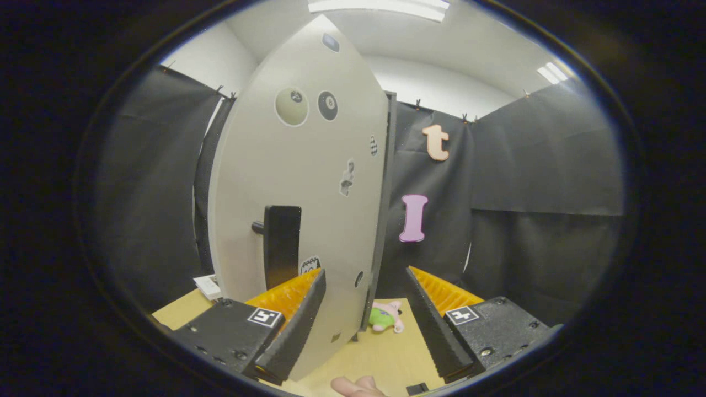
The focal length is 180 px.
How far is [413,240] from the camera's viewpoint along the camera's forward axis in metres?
1.033

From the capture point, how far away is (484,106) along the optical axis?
112.7 cm

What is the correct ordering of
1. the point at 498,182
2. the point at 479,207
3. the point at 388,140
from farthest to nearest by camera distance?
the point at 479,207 > the point at 498,182 > the point at 388,140

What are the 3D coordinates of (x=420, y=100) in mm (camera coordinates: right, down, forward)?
(461, -900, 1066)

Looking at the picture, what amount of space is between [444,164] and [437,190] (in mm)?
220

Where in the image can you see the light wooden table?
(380,358)

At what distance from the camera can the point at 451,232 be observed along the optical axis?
1071 mm

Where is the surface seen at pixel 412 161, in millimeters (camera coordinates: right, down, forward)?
(344, -315, 1065)

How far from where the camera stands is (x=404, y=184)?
1057mm

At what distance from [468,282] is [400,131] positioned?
1.277 metres

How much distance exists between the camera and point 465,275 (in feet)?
3.394

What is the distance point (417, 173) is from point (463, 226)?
519 mm

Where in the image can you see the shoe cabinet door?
(309,182)

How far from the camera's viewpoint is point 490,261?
33.80 inches

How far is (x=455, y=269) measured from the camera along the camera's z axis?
3.502ft

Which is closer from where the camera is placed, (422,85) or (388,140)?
(388,140)

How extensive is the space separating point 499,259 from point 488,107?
1.543 m

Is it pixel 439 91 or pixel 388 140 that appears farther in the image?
pixel 439 91

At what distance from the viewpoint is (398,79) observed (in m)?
1.139
